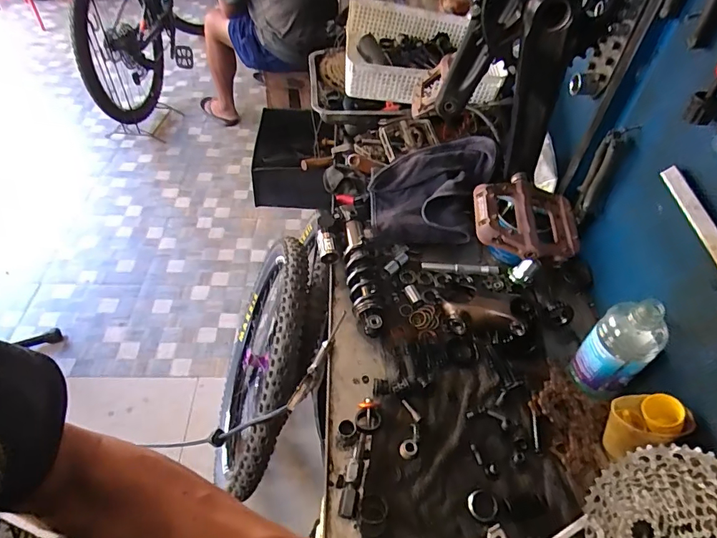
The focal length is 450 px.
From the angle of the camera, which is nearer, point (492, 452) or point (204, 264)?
point (492, 452)

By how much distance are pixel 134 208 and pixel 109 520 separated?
1.887 m

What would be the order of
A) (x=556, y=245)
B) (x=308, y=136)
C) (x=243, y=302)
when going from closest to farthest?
1. (x=556, y=245)
2. (x=308, y=136)
3. (x=243, y=302)

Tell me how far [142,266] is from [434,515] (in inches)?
64.52

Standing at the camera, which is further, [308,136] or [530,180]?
[308,136]

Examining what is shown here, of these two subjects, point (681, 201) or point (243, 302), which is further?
point (243, 302)

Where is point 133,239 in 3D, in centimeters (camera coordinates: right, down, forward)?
(-97.6, -12.9, 195.9)

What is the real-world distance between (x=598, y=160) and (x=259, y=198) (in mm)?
824

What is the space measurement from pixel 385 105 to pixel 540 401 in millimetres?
655

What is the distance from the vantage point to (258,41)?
2.000 meters

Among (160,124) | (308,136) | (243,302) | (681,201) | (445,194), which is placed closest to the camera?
(681,201)

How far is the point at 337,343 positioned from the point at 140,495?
35.5 centimetres

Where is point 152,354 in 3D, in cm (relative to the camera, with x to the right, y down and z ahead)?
(-71.7, 29.9, 156.9)

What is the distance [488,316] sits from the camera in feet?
2.173

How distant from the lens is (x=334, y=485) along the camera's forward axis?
542 millimetres

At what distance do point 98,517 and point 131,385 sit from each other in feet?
4.298

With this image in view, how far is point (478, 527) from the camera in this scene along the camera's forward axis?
524 mm

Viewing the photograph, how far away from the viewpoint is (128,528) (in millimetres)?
357

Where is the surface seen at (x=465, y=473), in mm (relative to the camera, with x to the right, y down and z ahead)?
(132, 251, 554)

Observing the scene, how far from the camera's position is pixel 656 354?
0.555m

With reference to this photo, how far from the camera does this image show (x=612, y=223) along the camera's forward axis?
670 mm

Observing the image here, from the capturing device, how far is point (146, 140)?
2.340 meters

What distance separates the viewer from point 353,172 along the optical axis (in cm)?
88.4
